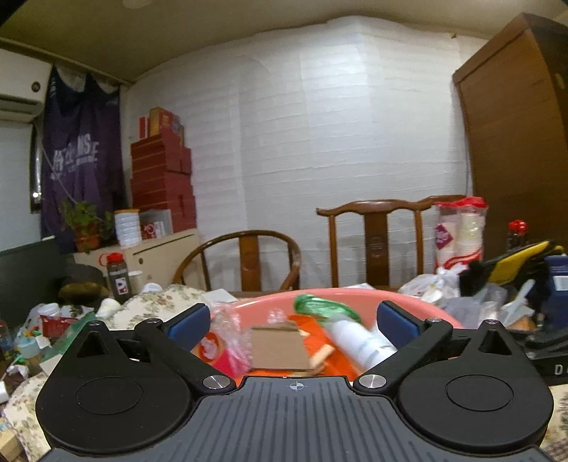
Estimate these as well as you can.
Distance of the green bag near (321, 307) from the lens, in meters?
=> 0.376 m
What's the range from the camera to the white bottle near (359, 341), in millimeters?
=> 258 mm
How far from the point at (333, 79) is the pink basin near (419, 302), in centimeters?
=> 145.2 cm
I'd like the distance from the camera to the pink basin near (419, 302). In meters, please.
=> 0.341 m
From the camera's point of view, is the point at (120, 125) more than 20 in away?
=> Yes
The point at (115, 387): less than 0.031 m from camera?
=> No
